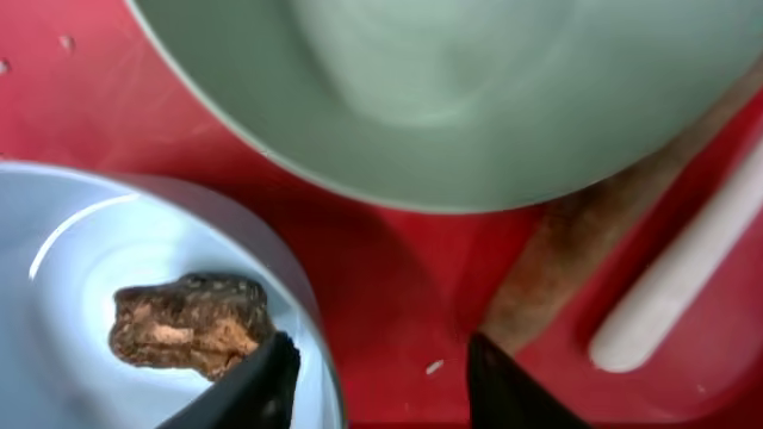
How far should I advance the hand so its fingertips are level with the pale-green bowl at 453,97 in inches? -> 2.0
Left or right: where is the carrot-shaped stick at 560,257 relative to the jaws? -> right
sideways move needed to align with the small light-blue bowl at 72,274 in inches? Positive means right. -> -3.7
What's the horizontal offset of the pale-green bowl at 453,97 from the tool tip in this view in inches? Count right as positive. -> 0.9
Guess how far the small light-blue bowl at 72,274 is from the lens. I need it in inches. -> 4.6
How far in front of the end effector tip, along its axis, is the carrot-shaped stick at 560,257 in inches? -> 1.2
